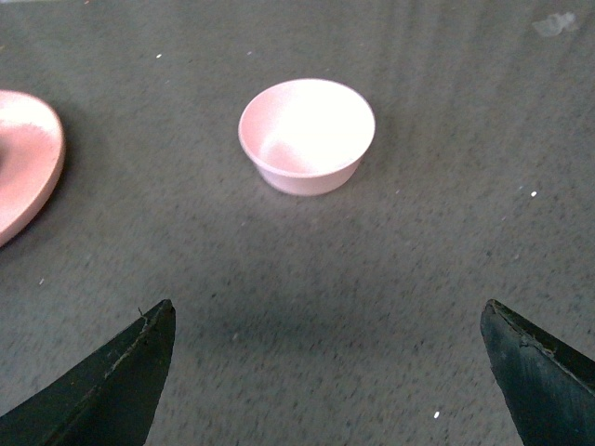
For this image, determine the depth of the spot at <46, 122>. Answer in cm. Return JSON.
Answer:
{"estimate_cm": 39.0}
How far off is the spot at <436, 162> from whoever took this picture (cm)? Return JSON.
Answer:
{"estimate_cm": 36.2}
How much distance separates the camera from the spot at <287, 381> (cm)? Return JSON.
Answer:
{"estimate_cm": 25.2}
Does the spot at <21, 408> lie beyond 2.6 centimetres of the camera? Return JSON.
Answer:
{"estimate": true}
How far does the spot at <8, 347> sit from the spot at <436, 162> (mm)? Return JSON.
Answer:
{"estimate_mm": 393}
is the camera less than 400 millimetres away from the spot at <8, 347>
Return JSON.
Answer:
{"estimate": true}
